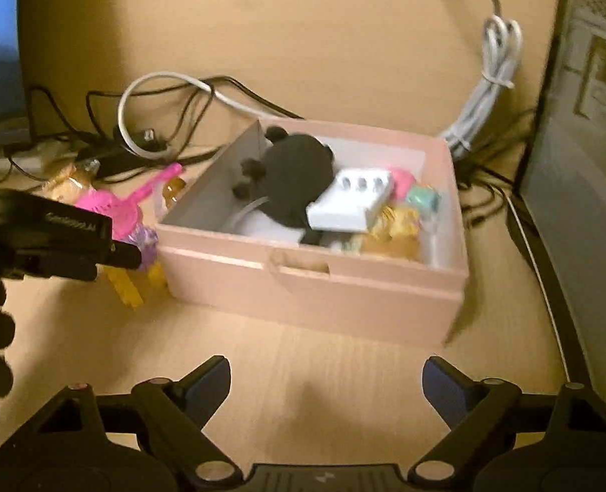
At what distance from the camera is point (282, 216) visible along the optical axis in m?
0.309

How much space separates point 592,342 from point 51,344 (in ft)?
1.256

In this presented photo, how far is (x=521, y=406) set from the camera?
0.071 meters

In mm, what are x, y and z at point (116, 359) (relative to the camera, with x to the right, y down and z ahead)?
(-134, 78, 234)

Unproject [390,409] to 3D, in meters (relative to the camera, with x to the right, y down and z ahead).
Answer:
(0.052, 0.098, 0.204)

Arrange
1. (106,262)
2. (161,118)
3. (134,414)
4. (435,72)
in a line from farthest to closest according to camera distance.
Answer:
1. (161,118)
2. (435,72)
3. (106,262)
4. (134,414)

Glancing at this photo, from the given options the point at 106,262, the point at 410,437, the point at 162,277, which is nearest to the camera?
the point at 410,437

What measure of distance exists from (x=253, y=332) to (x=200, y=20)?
0.356m

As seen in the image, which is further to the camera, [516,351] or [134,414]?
[516,351]

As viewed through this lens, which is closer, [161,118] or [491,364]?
[491,364]

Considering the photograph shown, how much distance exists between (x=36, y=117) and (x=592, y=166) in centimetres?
72.7

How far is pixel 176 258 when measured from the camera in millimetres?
239

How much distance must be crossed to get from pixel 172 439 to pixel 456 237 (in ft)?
0.694

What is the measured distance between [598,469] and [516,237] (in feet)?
1.049

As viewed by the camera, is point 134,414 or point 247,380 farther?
point 247,380

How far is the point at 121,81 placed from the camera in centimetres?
43.1

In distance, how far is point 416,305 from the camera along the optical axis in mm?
212

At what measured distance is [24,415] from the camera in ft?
0.626

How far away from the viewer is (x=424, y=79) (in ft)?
1.192

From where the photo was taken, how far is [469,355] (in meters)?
0.231

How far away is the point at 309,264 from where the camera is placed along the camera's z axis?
216 mm

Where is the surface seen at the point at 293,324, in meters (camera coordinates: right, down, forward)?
(-0.007, 0.055, 0.255)

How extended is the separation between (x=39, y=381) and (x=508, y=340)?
1.153 ft
